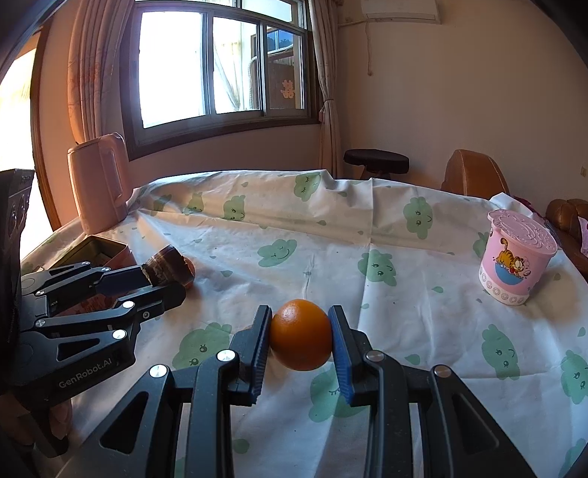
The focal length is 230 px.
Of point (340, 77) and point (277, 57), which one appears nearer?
point (277, 57)

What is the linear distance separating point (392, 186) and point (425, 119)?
211.0cm

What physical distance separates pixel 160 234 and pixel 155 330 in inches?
7.75

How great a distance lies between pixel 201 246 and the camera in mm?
304

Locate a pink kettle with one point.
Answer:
(99, 189)

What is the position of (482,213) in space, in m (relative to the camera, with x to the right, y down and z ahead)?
(0.286, -0.043, 0.261)

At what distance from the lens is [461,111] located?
57.83 inches

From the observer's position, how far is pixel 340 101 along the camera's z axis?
2.11 m

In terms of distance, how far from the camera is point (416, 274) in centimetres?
23.2

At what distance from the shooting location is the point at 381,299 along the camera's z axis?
0.20 m

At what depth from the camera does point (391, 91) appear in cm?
180.2

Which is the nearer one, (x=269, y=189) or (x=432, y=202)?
(x=432, y=202)

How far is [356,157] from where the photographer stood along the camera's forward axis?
184.1cm

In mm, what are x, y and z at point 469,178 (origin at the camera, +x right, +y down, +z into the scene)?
(860, -313, 863)

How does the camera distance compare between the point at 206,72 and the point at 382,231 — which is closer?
the point at 382,231

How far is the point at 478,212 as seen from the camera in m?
0.26

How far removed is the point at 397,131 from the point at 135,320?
97.18 inches

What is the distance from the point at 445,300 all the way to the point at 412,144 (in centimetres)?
226.7
